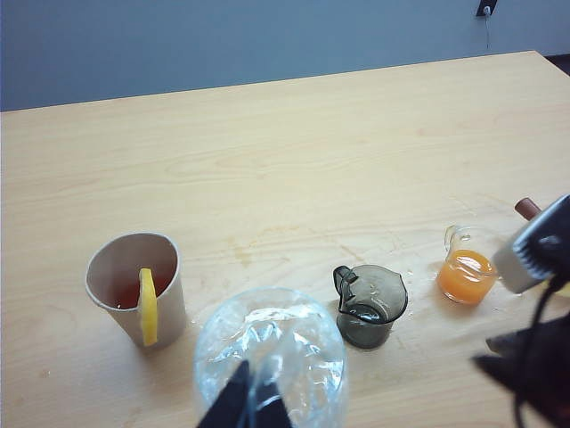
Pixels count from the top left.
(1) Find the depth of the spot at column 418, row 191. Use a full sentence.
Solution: Relative to the camera, the spot at column 418, row 191 sits at a depth of 52.7 centimetres.
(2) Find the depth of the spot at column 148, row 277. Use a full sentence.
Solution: Relative to the camera, the spot at column 148, row 277 sits at a depth of 29.0 centimetres.
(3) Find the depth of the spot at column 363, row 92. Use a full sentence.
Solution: Relative to the camera, the spot at column 363, row 92 sits at a depth of 68.3 centimetres.
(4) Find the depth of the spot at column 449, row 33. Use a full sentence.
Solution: Relative to the camera, the spot at column 449, row 33 sits at a depth of 188.0 centimetres.
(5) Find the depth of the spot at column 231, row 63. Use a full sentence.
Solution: Relative to the camera, the spot at column 231, row 63 sits at a depth of 157.7 centimetres.
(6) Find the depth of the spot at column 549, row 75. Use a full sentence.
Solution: Relative to the camera, the spot at column 549, row 75 sits at a depth of 73.6 centimetres.
